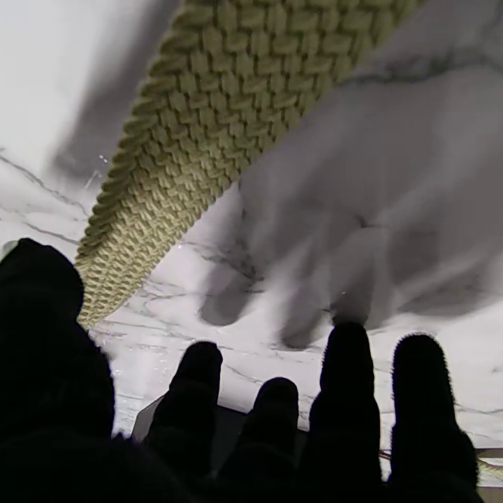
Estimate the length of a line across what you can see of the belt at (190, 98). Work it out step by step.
Actual size ≈ 2.7 cm
Endpoints: (153, 61), (253, 161)
Size in the image = √((253 - 153)² + (161 - 61)²) = 141 px
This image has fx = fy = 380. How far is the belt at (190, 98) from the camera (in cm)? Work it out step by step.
Distance = focal length · actual size / size in the image = 380 · 2.7 / 141 = 7.3 cm
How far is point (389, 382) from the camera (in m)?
0.206
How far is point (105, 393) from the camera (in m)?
0.063
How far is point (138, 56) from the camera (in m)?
0.079
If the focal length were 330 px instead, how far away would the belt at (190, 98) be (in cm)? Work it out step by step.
Distance = focal length · actual size / size in the image = 330 · 2.7 / 141 = 6.3 cm
